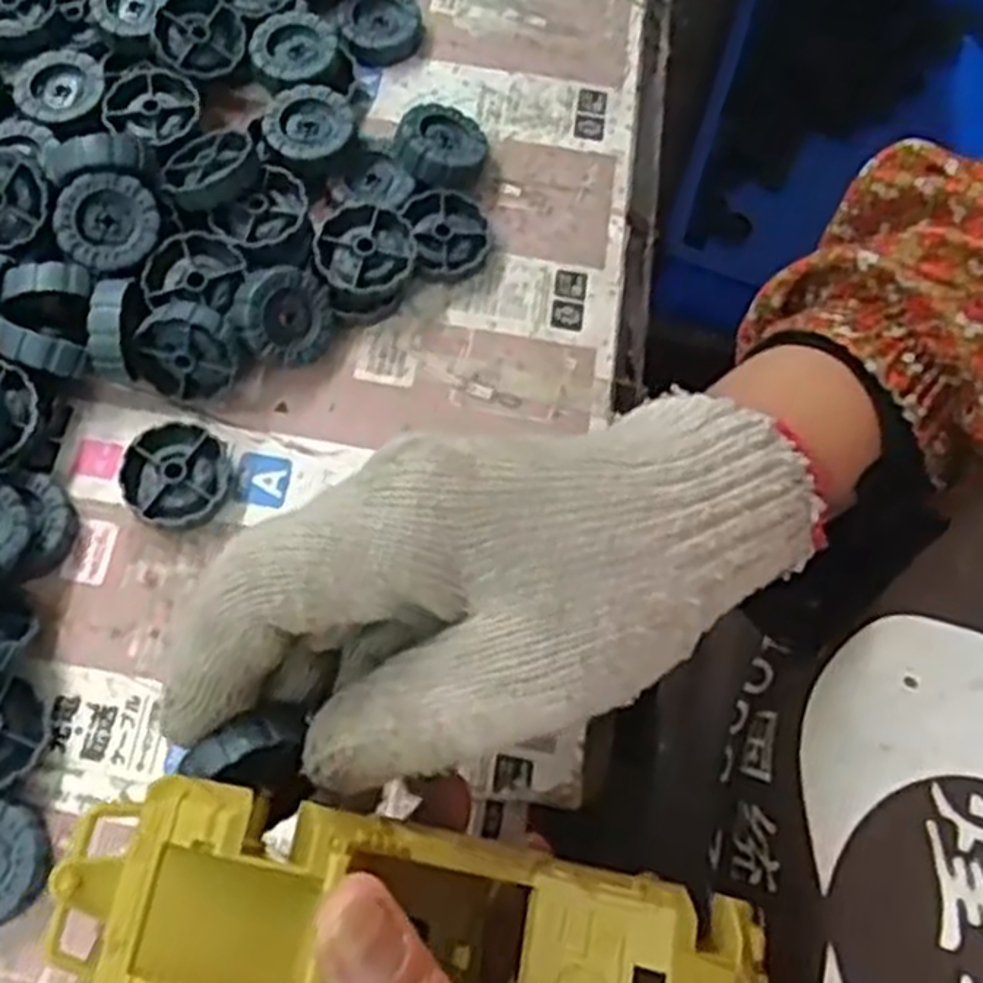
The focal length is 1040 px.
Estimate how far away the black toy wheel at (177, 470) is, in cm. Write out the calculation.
Edges: (117, 476), (236, 476)
Physical size ≈ 4.4 cm
Size in the image = 236 − 117 = 119 px
Depth = focal length × physical size ÷ size in the image = 1040 × 4.4 ÷ 119 = 38.5 cm
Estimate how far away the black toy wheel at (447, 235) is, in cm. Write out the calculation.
Edges: (447, 189), (447, 282)
Physical size ≈ 3.8 cm
Size in the image = 282 − 189 = 93 px
Depth = focal length × physical size ÷ size in the image = 1040 × 3.8 ÷ 93 = 42.5 cm
